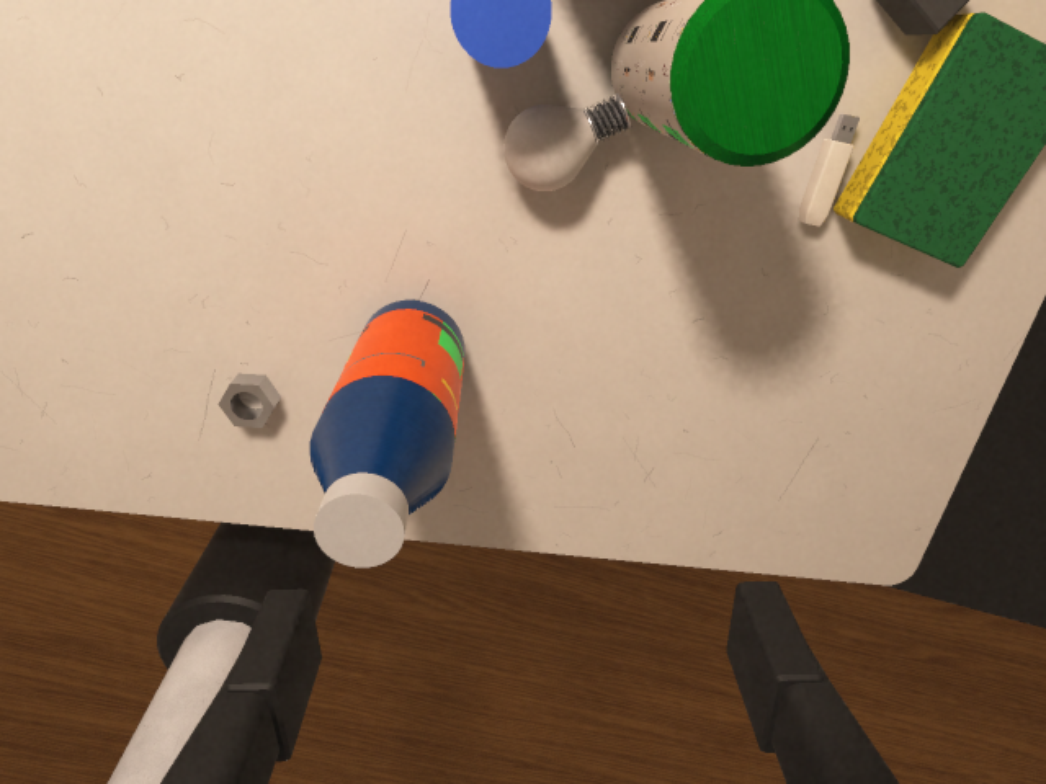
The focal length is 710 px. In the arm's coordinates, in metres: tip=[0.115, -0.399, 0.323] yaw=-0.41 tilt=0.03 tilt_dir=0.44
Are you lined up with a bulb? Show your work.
Bulb: at (559, 141)
Going straight down, the gripper lands at: (507, 228)
Offset right in the picture ≈ 0.024 m
Offset up in the picture ≈ 0.045 m
Picture right, in the arm's axes = (cos(yaw), sin(yaw)) = (cos(-0.41), sin(-0.41)) = (0.917, -0.399)
Picture up, in the arm's axes = (-sin(yaw), cos(yaw)) = (0.399, 0.917)
Move = offset right × picture right + offset up × picture up = 0.024 × (0.917, -0.399) + 0.045 × (0.399, 0.917) = (0.040, 0.032) m
Goal = tip + move = (0.115, -0.399) + (0.040, 0.032) = (0.155, -0.367) m
Length of the move = √(0.040² + 0.032²) = 0.051 m
Lined up (within 0.02 m)? 0.051 ≥ 0.02, so no
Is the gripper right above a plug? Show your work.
Plug: at (827, 172)
Going straight down, the gripper lands at: (507, 228)
Offset right in the picture ≈ 0.153 m
Offset up in the picture ≈ 0.026 m
Picture right, in the arm's axes = (cos(yaw), sin(yaw)) = (cos(-0.41), sin(-0.41)) = (0.917, -0.399)
Picture up, in the arm's axes = (-sin(yaw), cos(yaw)) = (0.399, 0.917)
Move = offset right × picture right + offset up × picture up = 0.153 × (0.917, -0.399) + 0.026 × (0.399, 0.917) = (0.151, -0.037) m
Goal = tip + move = (0.115, -0.399) + (0.151, -0.037) = (0.266, -0.436) m
Length of the move = √(0.151² + (-0.037)²) = 0.155 m
Lined up (within 0.02 m)? 0.155 ≥ 0.02, so no
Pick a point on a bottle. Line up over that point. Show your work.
Bottle: at (388, 432)
Going straight down, the gripper lands at: (507, 228)
Offset right in the picture ≈ -0.045 m
Offset up in the picture ≈ -0.045 m
Picture right, in the arm's axes = (cos(yaw), sin(yaw)) = (cos(-0.41), sin(-0.41)) = (0.917, -0.399)
Picture up, in the arm's axes = (-sin(yaw), cos(yaw)) = (0.399, 0.917)
Move = offset right × picture right + offset up × picture up = -0.045 × (0.917, -0.399) + (-0.045) × (0.399, 0.917) = (-0.059, -0.023) m
Goal = tip + move = (0.115, -0.399) + (-0.059, -0.023) = (0.056, -0.422) m
Length of the move = √((-0.059)² + (-0.023)²) = 0.063 m
Already lined up (within 0.02 m)? 0.063 ≥ 0.02, so no
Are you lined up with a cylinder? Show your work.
Cylinder: at (500, 28)
Going straight down, the gripper lands at: (507, 228)
Offset right in the picture ≈ -0.001 m
Offset up in the picture ≈ 0.087 m
Picture right, in the arm's axes = (cos(yaw), sin(yaw)) = (cos(-0.41), sin(-0.41)) = (0.917, -0.399)
Picture up, in the arm's axes = (-sin(yaw), cos(yaw)) = (0.399, 0.917)
Move = offset right × picture right + offset up × picture up = -0.001 × (0.917, -0.399) + 0.087 × (0.399, 0.917) = (0.034, 0.080) m
Goal = tip + move = (0.115, -0.399) + (0.034, 0.080) = (0.149, -0.319) m
Length of the move = √(0.034² + 0.080²) = 0.087 m
Lined up (within 0.02 m)? 0.087 ≥ 0.02, so no
